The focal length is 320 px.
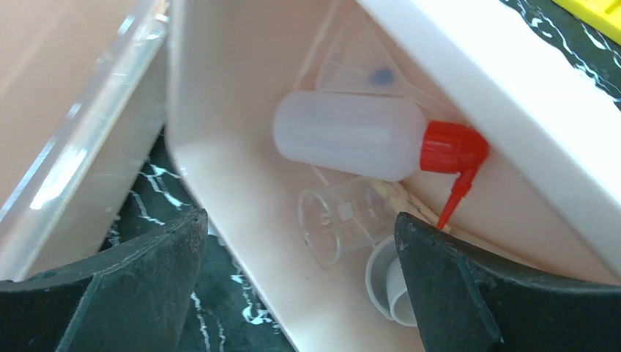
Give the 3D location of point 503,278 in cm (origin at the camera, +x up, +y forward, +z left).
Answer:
(-2.3, 7.2, -4.6)

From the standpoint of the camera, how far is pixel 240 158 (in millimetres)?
281

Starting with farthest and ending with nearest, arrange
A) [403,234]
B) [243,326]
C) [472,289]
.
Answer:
[243,326]
[403,234]
[472,289]

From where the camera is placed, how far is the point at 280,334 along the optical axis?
0.25 m

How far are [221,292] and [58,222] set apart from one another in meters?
0.13

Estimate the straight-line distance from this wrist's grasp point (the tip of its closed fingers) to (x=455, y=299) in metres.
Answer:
0.08

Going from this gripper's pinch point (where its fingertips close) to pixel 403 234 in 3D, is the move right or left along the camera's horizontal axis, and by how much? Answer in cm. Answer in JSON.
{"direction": "right", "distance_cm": 4.5}

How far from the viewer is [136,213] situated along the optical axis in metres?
0.27

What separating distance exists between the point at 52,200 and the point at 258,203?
14.7 centimetres

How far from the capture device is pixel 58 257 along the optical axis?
0.598ft

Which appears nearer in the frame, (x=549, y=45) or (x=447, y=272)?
(x=447, y=272)

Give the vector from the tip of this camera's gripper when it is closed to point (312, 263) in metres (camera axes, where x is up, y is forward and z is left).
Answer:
(-0.053, 0.116, -0.009)

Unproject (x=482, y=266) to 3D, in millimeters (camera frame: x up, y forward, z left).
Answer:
(-22, 81, -46)

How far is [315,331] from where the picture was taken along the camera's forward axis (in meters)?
0.25

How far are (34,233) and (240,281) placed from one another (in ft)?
0.47

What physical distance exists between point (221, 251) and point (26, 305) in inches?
8.47

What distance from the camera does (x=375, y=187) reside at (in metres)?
0.28

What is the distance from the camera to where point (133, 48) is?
0.603 feet

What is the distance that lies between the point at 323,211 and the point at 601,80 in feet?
1.22

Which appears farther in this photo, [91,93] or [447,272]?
[91,93]

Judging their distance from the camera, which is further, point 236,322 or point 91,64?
point 236,322

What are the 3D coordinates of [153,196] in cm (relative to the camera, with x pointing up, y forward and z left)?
(-1.5, 27.3, 13.1)

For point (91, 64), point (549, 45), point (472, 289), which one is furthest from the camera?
point (549, 45)

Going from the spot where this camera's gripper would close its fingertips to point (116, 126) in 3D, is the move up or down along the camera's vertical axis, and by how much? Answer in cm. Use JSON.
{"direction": "up", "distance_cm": 4.8}

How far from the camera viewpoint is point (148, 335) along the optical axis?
0.311ft

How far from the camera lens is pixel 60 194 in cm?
15.9

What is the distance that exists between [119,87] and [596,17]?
0.53 meters
